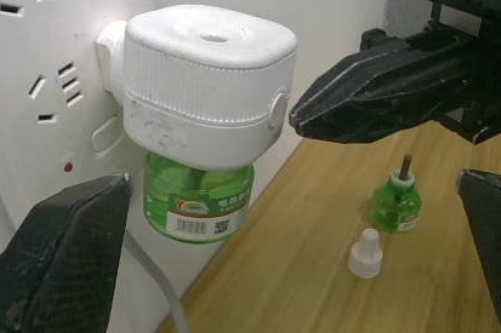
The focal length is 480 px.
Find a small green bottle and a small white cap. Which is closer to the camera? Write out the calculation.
Small green bottle: at (397, 204), depth ≈ 41.0 cm
Small white cap: at (364, 253), depth ≈ 37.1 cm
Depths: 37.1 < 41.0
Closer to the camera: small white cap
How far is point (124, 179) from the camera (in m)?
0.10
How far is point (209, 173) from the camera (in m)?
0.17
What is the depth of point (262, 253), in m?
0.40
